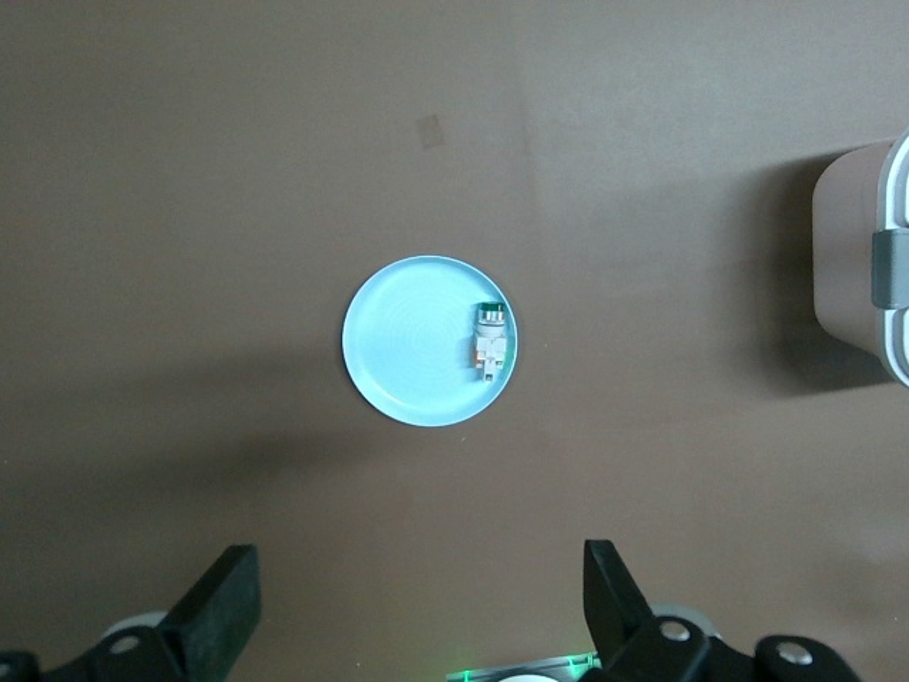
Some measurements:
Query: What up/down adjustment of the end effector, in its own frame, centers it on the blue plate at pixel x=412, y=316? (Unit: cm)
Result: The gripper's vertical error to the blue plate at pixel x=412, y=316, expressed in its own frame, is 5.8 cm up.
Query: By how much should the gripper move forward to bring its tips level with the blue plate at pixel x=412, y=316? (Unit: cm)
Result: Along where the gripper points, the separation between its tips and the blue plate at pixel x=412, y=316 is 43.4 cm.
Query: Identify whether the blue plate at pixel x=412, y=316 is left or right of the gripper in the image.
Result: Horizontally, the blue plate at pixel x=412, y=316 is offset from the gripper to the left.
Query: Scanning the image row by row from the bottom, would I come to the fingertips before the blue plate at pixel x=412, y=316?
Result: Yes.
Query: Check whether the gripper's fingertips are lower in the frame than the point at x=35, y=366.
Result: Yes.
